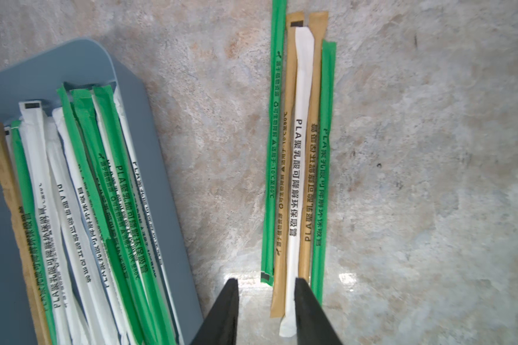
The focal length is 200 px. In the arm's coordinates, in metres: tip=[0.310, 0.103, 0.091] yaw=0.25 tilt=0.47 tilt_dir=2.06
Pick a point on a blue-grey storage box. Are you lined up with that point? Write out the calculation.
Blue-grey storage box: pixel (79, 63)
Where the gripper would land: (285, 239)
Offset right in the picture ~ -0.162 m
Offset up in the picture ~ 0.132 m
Picture right, in the arm's axes = (cos(yaw), sin(yaw)) = (cos(0.25), sin(0.25)) = (0.969, 0.247)
Picture up, in the arm's axes = (-sin(yaw), cos(yaw)) = (-0.247, 0.969)
Move = offset right * picture right + offset up * picture up = -0.162 * (0.969, 0.247) + 0.132 * (-0.247, 0.969) = (-0.190, 0.088) m
Goal = tip + move = (0.310, 0.103) + (-0.190, 0.088) = (0.120, 0.191) m
Length of the move = sqrt((-0.190)**2 + 0.088**2) = 0.209 m
Lined up (within 0.02 m)? 0.209 >= 0.02, so no
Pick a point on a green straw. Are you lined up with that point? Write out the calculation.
Green straw: pixel (328, 46)
Where the gripper would land: (285, 239)
Offset right in the picture ~ 0.034 m
Offset up in the picture ~ 0.150 m
Picture right, in the arm's axes = (cos(yaw), sin(yaw)) = (cos(0.25), sin(0.25)) = (0.969, 0.247)
Picture up, in the arm's axes = (-sin(yaw), cos(yaw)) = (-0.247, 0.969)
Move = offset right * picture right + offset up * picture up = 0.034 * (0.969, 0.247) + 0.150 * (-0.247, 0.969) = (-0.004, 0.154) m
Goal = tip + move = (0.310, 0.103) + (-0.004, 0.154) = (0.306, 0.257) m
Length of the move = sqrt((-0.004)**2 + 0.154**2) = 0.154 m
Lined up (within 0.02 m)? 0.154 >= 0.02, so no
